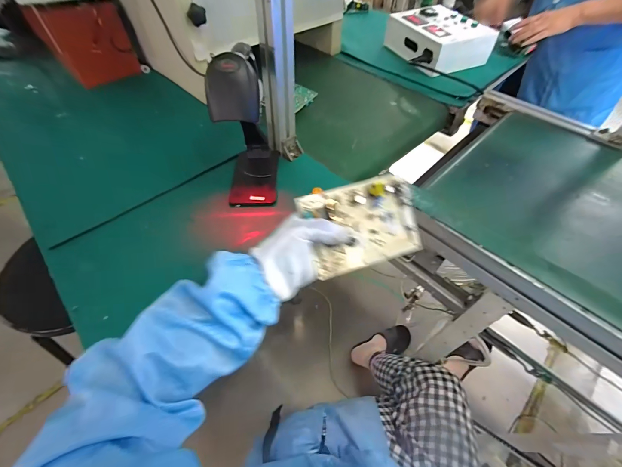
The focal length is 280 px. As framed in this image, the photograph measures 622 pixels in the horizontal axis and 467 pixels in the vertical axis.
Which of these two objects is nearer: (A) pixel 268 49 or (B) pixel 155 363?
(B) pixel 155 363

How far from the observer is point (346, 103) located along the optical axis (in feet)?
2.248

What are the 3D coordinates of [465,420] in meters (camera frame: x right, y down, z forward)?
(0.287, 0.347, 0.519)

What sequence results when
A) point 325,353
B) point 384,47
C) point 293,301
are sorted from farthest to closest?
point 293,301 → point 325,353 → point 384,47

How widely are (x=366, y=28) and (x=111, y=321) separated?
3.747 feet

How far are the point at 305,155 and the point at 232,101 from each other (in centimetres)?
21.3

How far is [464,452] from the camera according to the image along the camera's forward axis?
472 millimetres

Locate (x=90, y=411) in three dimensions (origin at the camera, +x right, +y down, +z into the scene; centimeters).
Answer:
(-18.0, 14.5, 22.9)

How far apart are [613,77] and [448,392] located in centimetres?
99.9

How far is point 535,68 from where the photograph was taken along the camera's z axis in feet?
2.864

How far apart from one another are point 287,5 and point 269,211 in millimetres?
299

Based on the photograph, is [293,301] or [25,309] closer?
[25,309]

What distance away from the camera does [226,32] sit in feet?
1.958

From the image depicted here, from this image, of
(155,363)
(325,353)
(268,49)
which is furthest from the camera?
(325,353)

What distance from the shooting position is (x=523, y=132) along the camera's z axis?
0.602m

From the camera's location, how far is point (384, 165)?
0.580m

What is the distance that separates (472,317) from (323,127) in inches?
19.07

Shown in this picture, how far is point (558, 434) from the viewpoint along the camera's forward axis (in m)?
0.900

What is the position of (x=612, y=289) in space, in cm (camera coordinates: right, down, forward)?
(51.0, 9.3, 47.2)

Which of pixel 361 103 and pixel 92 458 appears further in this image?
pixel 361 103

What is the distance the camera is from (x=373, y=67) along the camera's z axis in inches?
31.68

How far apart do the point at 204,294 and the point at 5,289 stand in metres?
0.591

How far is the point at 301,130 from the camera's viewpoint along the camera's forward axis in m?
0.620
